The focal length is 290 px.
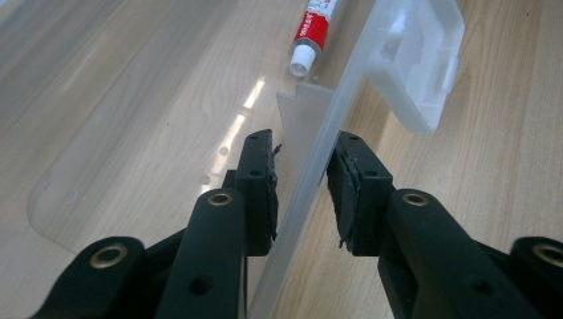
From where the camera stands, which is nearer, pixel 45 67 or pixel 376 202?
pixel 376 202

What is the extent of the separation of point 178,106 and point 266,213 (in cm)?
15.1

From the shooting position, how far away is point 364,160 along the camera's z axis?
0.09 metres

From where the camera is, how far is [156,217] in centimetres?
17.6

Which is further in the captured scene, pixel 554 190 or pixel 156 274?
pixel 554 190

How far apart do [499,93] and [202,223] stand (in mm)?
211

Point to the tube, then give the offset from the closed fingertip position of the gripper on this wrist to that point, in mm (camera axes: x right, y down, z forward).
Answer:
[318,31], offset (20, -82, 87)

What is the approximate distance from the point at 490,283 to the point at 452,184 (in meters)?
0.14

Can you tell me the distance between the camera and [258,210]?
0.268ft

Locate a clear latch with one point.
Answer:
(425,65)

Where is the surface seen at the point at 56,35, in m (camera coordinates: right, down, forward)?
(-0.192, -0.106, 0.243)

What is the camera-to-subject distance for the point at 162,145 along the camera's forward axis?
19.5 centimetres

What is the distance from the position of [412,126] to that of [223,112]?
125mm

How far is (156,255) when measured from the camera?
6.5cm

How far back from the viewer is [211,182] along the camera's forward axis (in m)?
0.18

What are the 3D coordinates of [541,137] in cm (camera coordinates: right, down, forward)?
(15.9, -1.4, 17.5)

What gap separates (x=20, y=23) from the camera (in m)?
0.25

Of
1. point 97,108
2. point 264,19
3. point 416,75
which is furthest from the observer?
point 264,19

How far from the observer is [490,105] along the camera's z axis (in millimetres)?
186
